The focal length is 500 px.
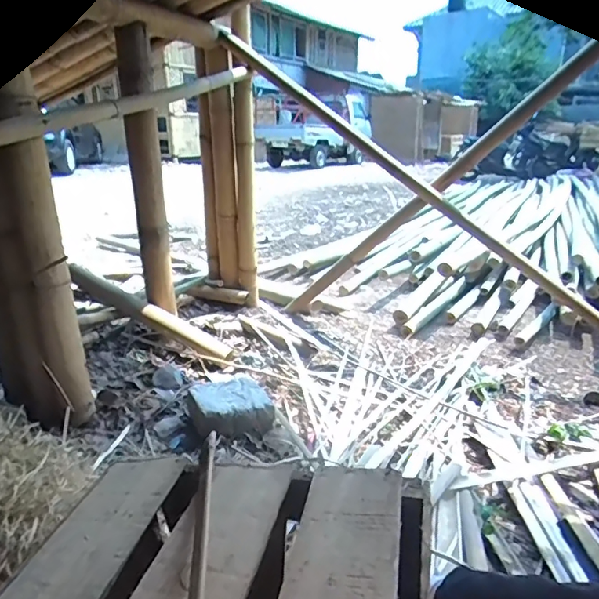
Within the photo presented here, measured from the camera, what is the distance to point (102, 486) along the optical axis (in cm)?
55.8

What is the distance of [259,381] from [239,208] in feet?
2.646

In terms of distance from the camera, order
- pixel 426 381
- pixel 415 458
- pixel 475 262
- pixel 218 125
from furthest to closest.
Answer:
pixel 475 262 → pixel 218 125 → pixel 426 381 → pixel 415 458

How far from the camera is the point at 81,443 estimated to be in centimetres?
122.7

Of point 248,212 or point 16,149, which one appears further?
point 248,212

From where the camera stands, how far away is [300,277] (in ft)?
9.142

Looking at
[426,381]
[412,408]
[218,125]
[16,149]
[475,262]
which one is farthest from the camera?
[475,262]

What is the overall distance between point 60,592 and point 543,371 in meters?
1.701

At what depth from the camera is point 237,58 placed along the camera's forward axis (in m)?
1.852

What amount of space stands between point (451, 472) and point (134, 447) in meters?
0.773

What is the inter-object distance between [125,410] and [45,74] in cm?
136.9

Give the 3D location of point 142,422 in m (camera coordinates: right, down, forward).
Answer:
(-0.432, 0.337, 1.370)

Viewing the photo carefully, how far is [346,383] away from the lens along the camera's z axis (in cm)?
160.3

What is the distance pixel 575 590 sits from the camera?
0.434 m

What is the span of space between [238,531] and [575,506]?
0.931m

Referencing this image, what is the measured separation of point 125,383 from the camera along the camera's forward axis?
60.50 inches

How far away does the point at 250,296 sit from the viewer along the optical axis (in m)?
2.180

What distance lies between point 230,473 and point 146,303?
4.373ft

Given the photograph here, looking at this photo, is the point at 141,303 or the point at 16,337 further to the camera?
the point at 141,303

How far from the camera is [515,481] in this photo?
1122mm

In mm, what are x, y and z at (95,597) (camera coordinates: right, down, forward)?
(-170, 249, 415)

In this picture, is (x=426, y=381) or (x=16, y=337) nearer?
(x=16, y=337)

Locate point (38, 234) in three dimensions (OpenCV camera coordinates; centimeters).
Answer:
(-60.3, -15.1, 115.0)
